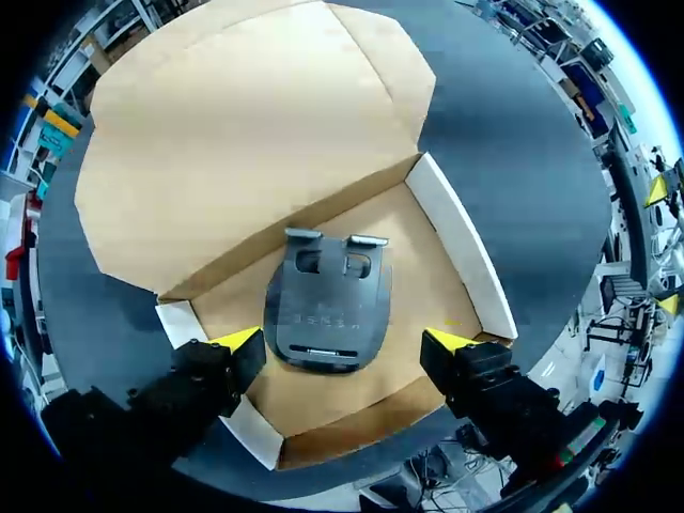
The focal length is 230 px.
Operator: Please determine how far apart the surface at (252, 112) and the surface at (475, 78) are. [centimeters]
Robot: 26.8
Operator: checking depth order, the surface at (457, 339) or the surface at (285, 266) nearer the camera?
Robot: surface at (457, 339)
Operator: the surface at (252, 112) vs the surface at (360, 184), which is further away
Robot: surface at (360, 184)
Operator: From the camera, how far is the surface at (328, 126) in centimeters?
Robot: 10.5
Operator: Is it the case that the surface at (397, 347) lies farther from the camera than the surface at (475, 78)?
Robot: No
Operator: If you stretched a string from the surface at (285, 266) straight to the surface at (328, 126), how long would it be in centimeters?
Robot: 8.1
